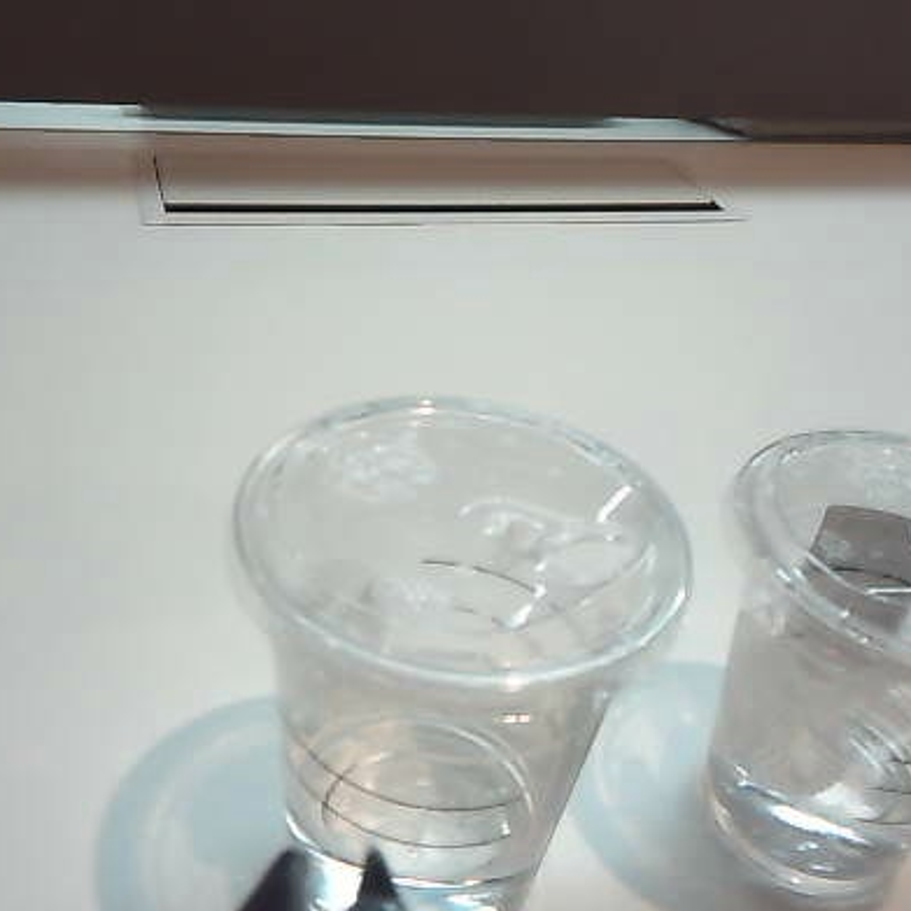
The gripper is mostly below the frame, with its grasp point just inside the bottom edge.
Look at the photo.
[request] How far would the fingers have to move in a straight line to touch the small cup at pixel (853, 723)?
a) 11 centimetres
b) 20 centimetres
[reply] b
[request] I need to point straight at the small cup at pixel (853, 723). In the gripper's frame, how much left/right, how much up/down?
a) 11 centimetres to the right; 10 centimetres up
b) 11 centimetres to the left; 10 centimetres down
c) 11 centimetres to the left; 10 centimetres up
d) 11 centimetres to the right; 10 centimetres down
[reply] d
